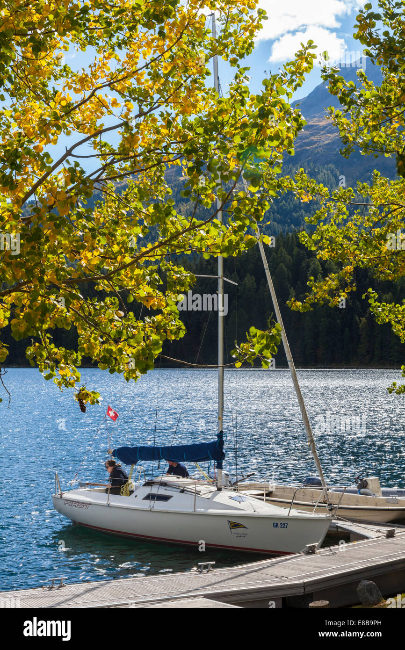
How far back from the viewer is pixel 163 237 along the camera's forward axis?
7.72 meters

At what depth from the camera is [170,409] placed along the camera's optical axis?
7656 centimetres

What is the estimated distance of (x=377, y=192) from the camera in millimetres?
12773

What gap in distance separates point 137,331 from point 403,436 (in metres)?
48.4

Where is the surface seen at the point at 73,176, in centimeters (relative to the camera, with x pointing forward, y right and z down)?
(598, -137, -158)

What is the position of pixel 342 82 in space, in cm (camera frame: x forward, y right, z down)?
(891, 221, -383)

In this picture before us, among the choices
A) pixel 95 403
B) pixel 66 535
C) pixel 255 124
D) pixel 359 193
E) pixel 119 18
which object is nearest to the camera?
pixel 255 124

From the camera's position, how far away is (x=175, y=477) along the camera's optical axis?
21.5 m

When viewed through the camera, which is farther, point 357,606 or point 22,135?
point 357,606

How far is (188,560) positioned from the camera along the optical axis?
1902cm

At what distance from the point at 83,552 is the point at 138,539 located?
2056mm

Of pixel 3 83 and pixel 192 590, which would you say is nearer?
pixel 3 83

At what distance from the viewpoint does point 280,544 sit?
17828mm

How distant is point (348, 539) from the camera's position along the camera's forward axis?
19.7 m

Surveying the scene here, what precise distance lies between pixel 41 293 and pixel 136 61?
3.71 m

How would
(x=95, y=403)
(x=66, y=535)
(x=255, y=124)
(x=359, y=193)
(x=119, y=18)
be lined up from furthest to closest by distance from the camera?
(x=66, y=535) → (x=359, y=193) → (x=95, y=403) → (x=119, y=18) → (x=255, y=124)

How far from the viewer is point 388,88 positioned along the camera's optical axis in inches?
317

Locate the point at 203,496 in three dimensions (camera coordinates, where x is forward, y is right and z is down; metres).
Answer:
(19.33, 0.02, 5.89)

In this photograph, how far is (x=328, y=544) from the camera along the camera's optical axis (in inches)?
770

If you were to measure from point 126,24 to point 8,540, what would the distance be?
68.5ft

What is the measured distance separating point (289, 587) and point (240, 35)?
10.3 metres

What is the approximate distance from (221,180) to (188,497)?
15.4m

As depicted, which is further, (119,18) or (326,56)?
(326,56)
